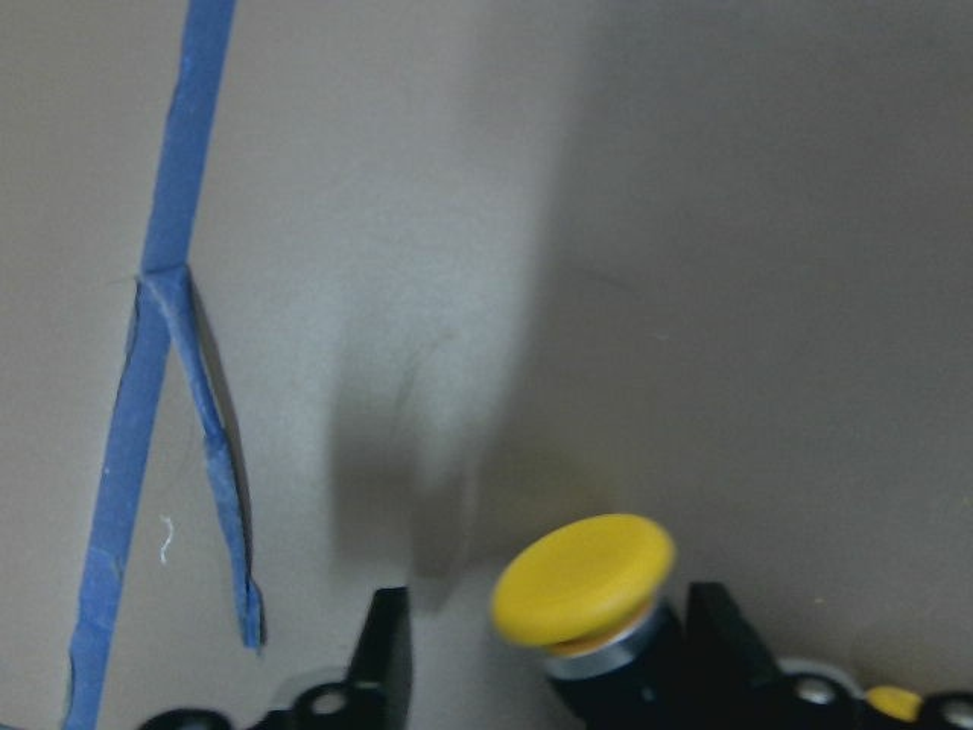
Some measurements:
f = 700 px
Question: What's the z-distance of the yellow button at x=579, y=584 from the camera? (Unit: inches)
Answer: roughly 5.3 inches

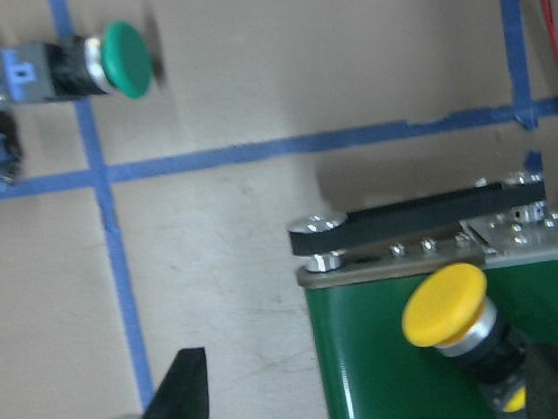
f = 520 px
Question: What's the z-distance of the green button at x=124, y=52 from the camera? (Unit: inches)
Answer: roughly 10.0 inches

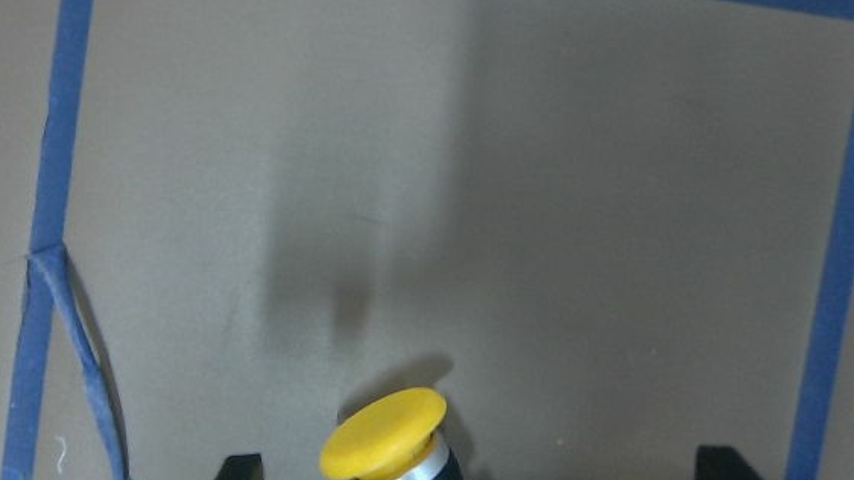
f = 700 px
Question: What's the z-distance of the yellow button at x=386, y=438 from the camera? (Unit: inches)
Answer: roughly 7.3 inches

